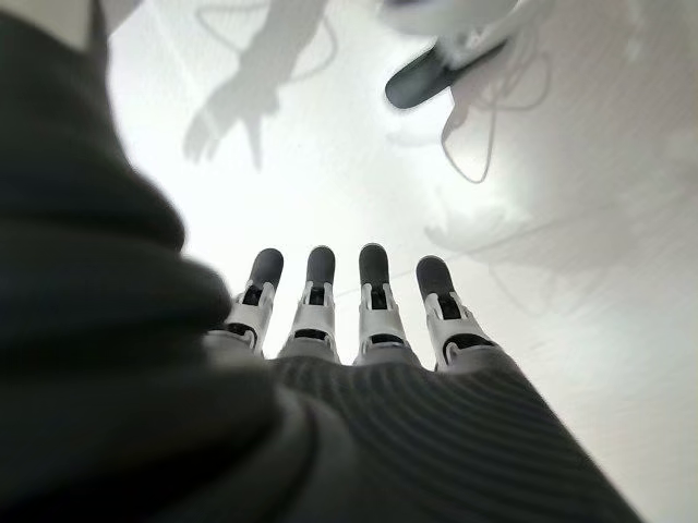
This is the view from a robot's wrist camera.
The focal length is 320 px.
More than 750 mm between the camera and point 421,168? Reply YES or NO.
NO
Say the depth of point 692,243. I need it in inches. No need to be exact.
18 in
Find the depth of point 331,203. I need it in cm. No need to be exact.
63 cm
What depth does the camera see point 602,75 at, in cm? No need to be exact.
44 cm
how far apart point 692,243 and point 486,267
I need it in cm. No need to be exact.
28 cm
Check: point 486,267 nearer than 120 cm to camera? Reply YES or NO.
YES
